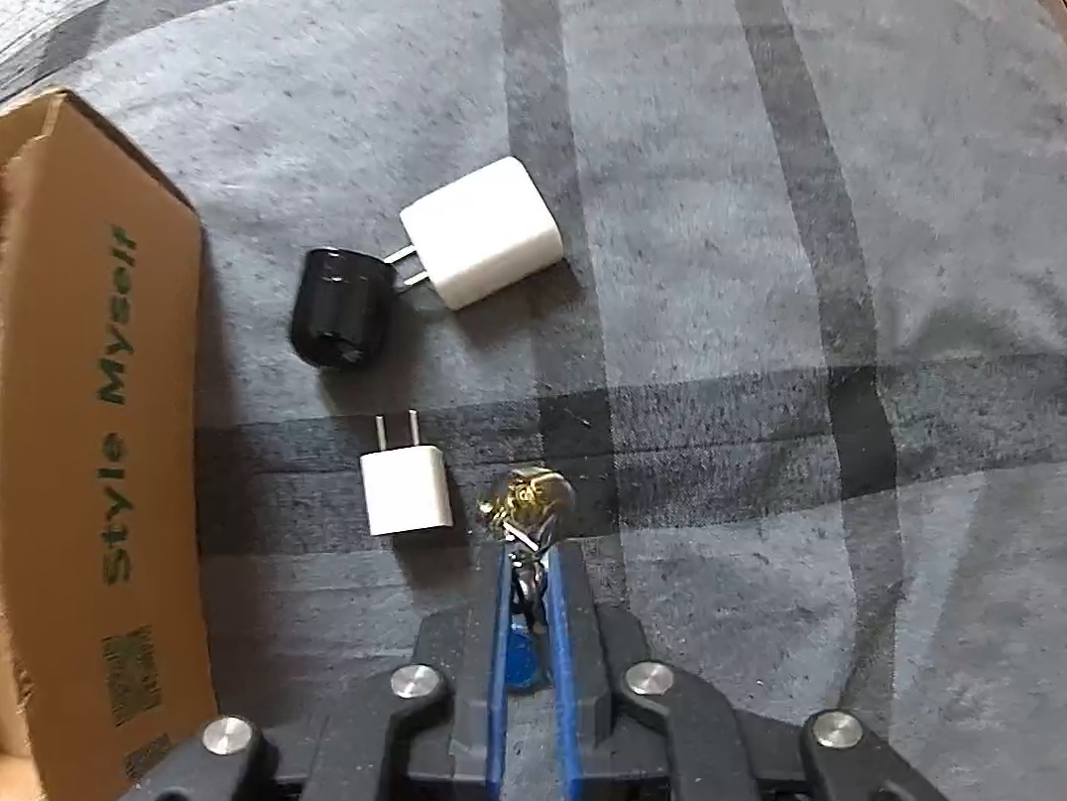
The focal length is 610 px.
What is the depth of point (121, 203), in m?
0.184
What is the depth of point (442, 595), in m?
0.224
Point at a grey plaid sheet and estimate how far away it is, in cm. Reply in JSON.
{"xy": [739, 192], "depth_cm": 23.4}
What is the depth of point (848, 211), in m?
0.230
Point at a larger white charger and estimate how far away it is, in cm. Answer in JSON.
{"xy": [486, 231], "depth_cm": 22.0}
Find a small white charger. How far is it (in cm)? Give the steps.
Location: (407, 489)
Edge pixels: (361, 480), (445, 467)
Apparent size = sqrt((445 - 361)^2 + (480 - 467)^2) = 85 px
Actual size: about 3.1 cm
Depth = focal length * actual size / apparent size = 610 * 3.1 / 85 = 22.2 cm
